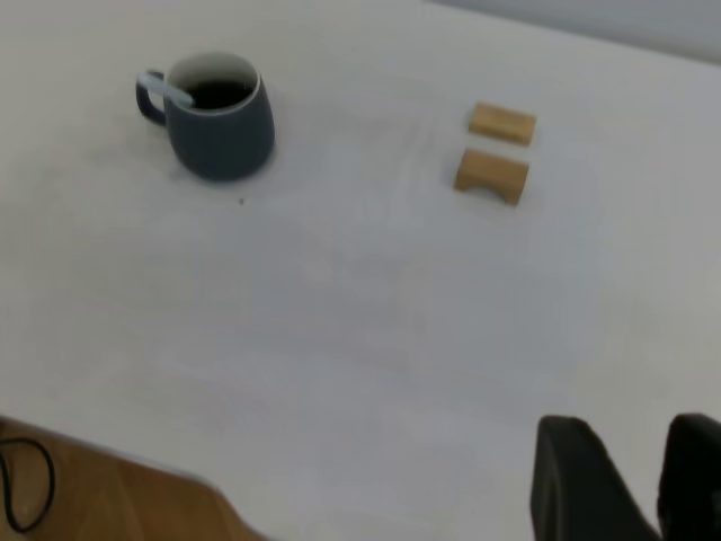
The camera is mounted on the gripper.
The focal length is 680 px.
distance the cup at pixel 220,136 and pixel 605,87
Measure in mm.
404
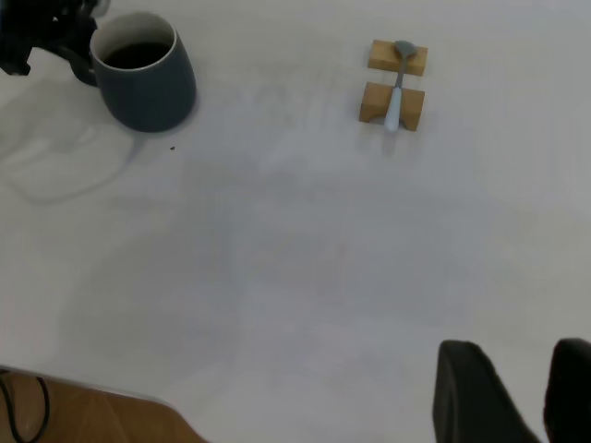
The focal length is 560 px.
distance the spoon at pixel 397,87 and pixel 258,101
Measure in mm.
146
